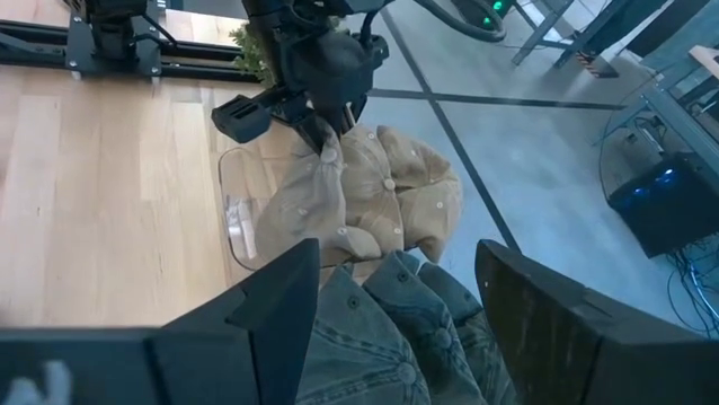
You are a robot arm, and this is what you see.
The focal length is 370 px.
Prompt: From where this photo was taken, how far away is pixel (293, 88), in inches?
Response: 12.8 in

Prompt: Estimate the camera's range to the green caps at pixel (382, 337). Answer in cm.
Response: 30.4 cm

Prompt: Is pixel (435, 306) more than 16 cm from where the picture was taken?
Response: yes

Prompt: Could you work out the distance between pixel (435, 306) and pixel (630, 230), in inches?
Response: 106.5 in

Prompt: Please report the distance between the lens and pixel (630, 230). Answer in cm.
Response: 240.1 cm

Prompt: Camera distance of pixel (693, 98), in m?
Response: 2.364 m

